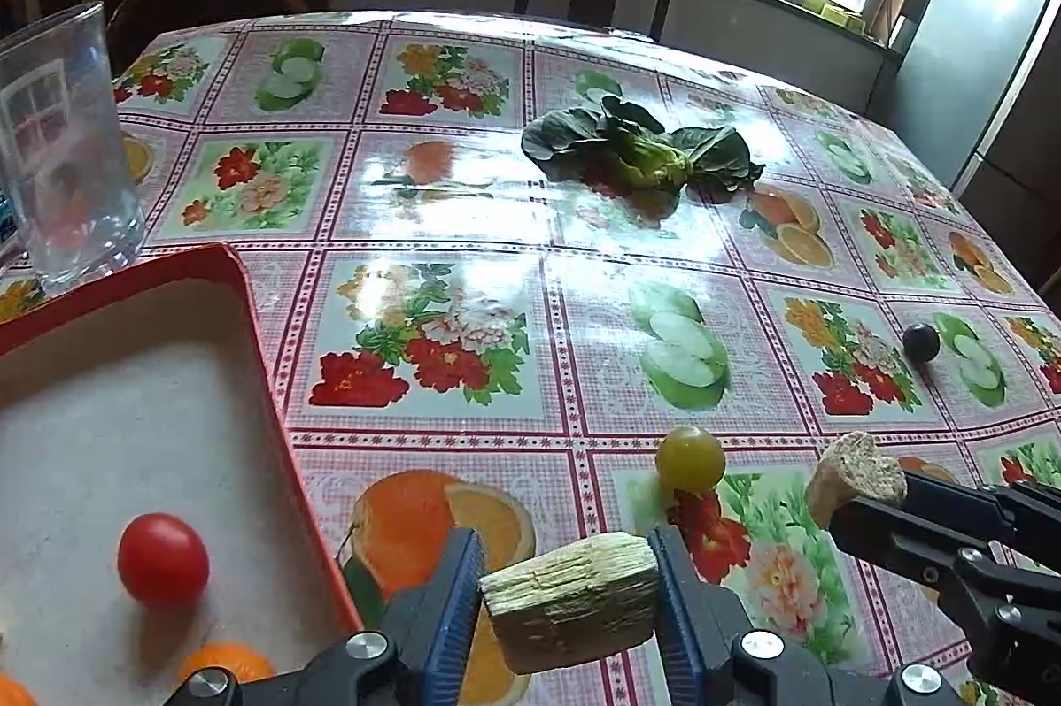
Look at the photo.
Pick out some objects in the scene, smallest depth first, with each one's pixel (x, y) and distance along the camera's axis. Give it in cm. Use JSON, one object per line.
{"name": "red tomato", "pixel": [162, 562], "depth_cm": 12.9}
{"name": "green grape", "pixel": [690, 459], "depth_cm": 20.6}
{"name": "green leafy vegetable", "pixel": [621, 141], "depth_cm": 34.5}

